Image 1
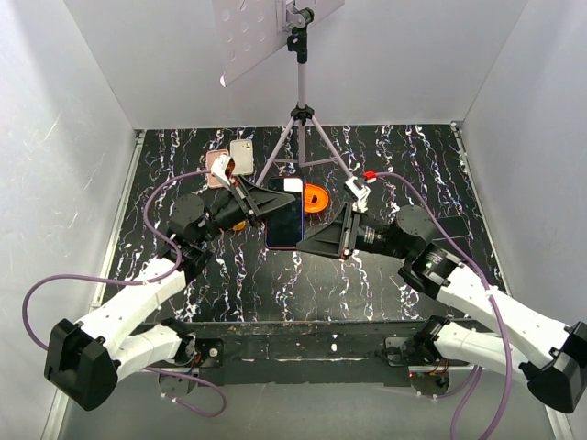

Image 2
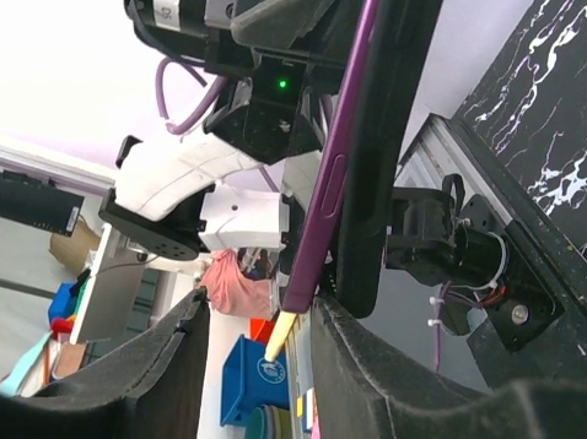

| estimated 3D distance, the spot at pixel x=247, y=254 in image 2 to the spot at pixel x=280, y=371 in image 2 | 116.8 cm. |
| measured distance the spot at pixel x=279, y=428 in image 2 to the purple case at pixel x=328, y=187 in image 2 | 225.3 cm. |
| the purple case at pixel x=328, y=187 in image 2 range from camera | 11.5 cm. |
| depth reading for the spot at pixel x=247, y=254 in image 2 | 144.2 cm. |
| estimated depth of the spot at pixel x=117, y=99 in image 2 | 69.6 cm. |
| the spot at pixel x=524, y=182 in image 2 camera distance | 54.1 cm. |
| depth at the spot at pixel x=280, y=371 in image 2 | 240.1 cm. |
